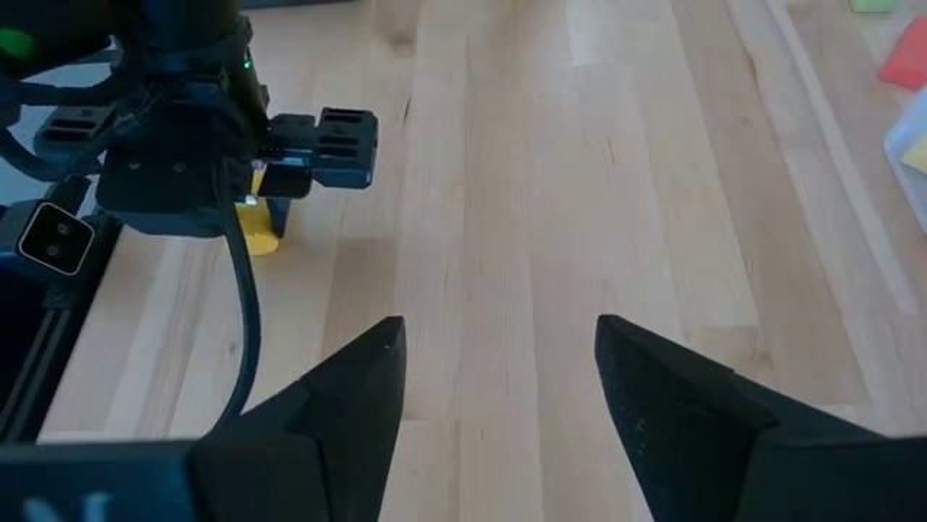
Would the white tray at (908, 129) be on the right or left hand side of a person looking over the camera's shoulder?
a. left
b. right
b.
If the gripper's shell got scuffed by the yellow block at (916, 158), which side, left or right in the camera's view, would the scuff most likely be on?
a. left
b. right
b.
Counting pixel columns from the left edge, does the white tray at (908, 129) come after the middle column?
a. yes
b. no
a.
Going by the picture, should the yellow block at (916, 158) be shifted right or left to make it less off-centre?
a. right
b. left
b.
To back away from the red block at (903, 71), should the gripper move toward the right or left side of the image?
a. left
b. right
a.
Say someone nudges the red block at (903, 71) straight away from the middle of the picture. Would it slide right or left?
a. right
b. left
a.
